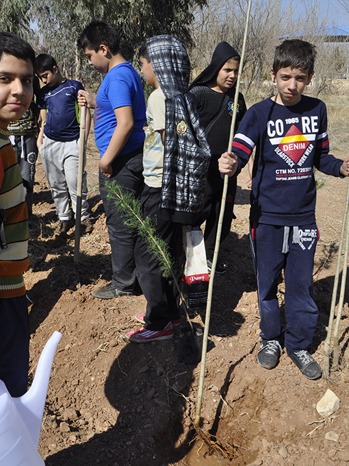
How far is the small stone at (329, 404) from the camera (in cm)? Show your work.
Opposite edges: (335, 394), (320, 415)
Real size ~ 14.0 cm
Apparent size = sqrt((335 - 320)**2 + (415 - 394)**2) = 26 px
Focal length ~ 450 px
Depth = focal length * real size / apparent size = 450 * 14.0 / 26 = 242.3 cm
